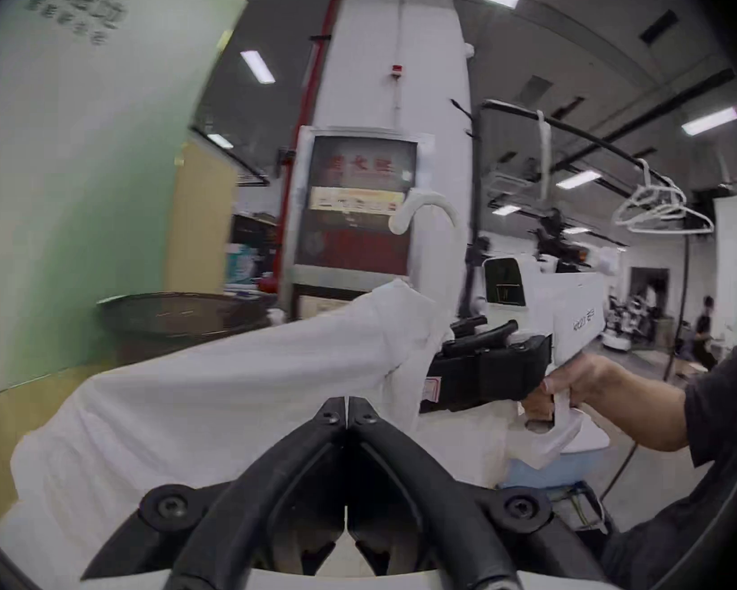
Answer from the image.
(1) How much more remote from the camera is the point at (457, 195) than the point at (463, 406)? Reply in plain English.
Solution: Behind the point at (463, 406), at a greater camera distance, sits the point at (457, 195), by 1.23 m.
(2) Along the viewing direction, how far away is the point at (308, 299)? Reply in plain English.
Solution: The camera depth at the point at (308, 299) is 1.24 m.
(3) camera to the point at (290, 150) distance pls
Reply in plain English.
Solution: The estimated depth of the point at (290, 150) from the camera is 1.42 m.
(4) At what distance from the camera does the point at (508, 166) appear? Reply in plain English.
Solution: Measured from the camera, the point at (508, 166) is 4.87 m away.
(5) Of the point at (409, 269) and the point at (209, 257), which sits deeper in the scene? Reply in plain English.
Solution: From the camera's viewpoint, the farther of the point at (409, 269) and the point at (209, 257) is the point at (409, 269).
(6) Please estimate how far the point at (209, 257) lies from the point at (409, 269). Reply in plain English.
Solution: A straight line from the point at (209, 257) to the point at (409, 269) would be 0.89 m long.
(7) Quick check: how far is the point at (457, 195) from the point at (290, 150)? Reply in plain English.
Solution: Taking depth into account, the point at (457, 195) and the point at (290, 150) are 1.08 m apart.
